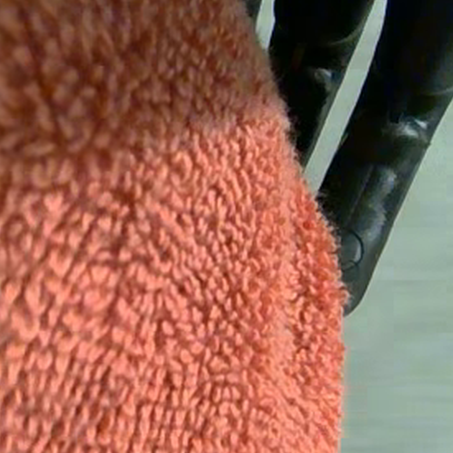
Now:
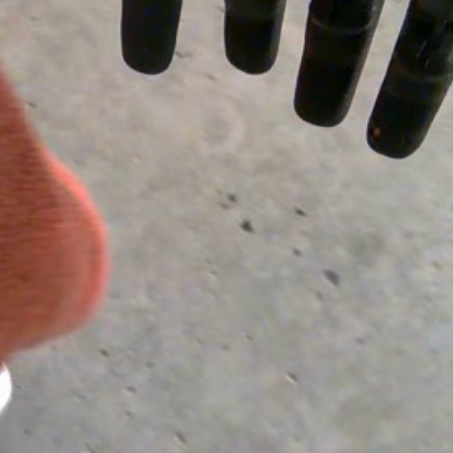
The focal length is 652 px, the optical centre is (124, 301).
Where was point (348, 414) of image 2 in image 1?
out of view
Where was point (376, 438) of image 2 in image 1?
out of view
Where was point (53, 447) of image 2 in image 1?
out of view
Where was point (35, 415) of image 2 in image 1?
out of view
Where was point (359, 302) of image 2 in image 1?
out of view
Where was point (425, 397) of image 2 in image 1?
out of view
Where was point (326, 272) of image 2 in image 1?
out of view
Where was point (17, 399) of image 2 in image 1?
out of view
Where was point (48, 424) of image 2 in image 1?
out of view
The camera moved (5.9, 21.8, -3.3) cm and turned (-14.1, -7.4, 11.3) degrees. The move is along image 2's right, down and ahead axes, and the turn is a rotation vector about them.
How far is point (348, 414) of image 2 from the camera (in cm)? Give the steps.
Same point in image 1: out of view, so can't triangulate
Depth by eye ≈ 49.7 cm
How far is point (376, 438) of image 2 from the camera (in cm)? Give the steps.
Same point in image 1: out of view, so can't triangulate
Depth by eye ≈ 49.9 cm
